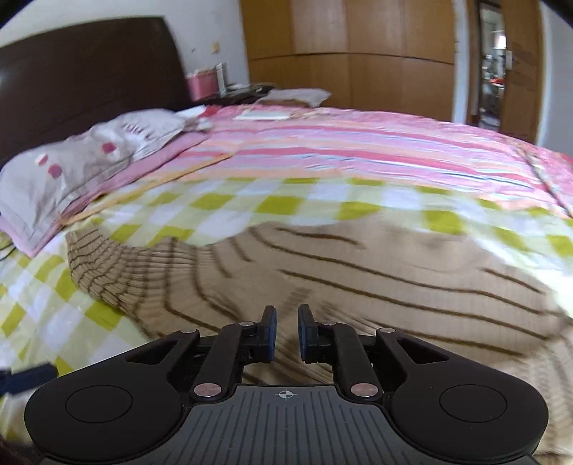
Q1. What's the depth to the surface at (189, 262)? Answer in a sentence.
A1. The surface at (189, 262) is at a depth of 25.8 cm.

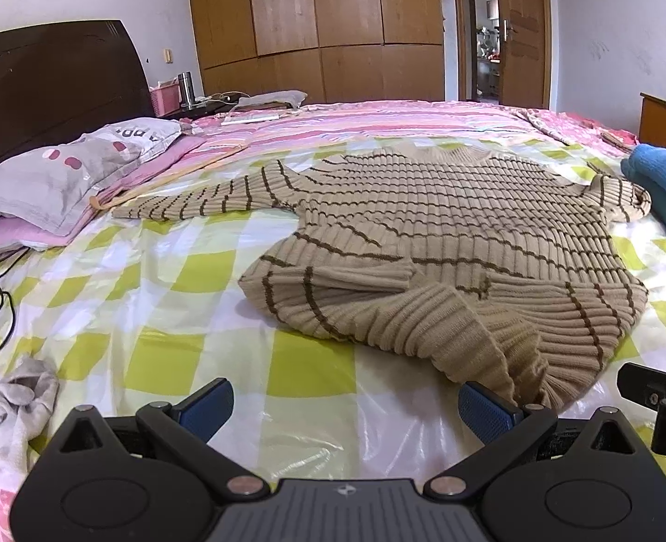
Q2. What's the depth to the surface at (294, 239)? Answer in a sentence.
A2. The surface at (294, 239) is at a depth of 27.9 cm.

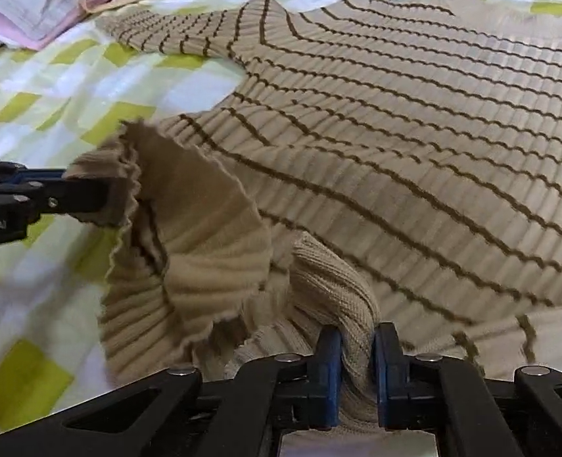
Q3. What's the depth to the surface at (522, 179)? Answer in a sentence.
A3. The surface at (522, 179) is at a depth of 26.8 cm.

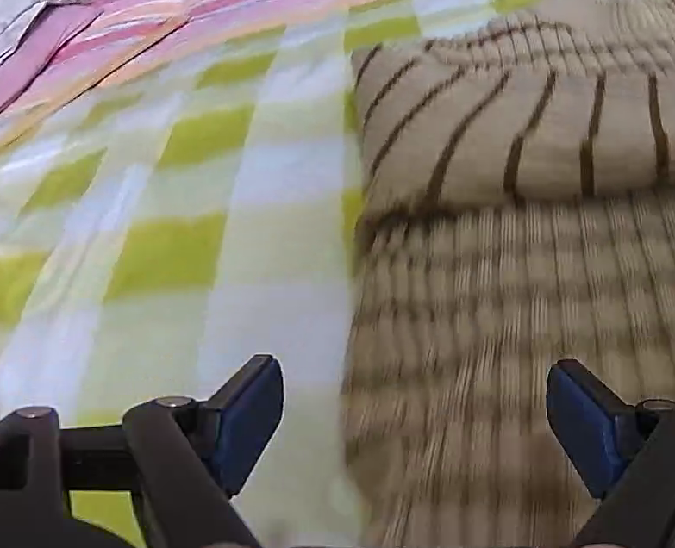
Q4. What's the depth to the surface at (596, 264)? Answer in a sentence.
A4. The surface at (596, 264) is at a depth of 21.9 cm.

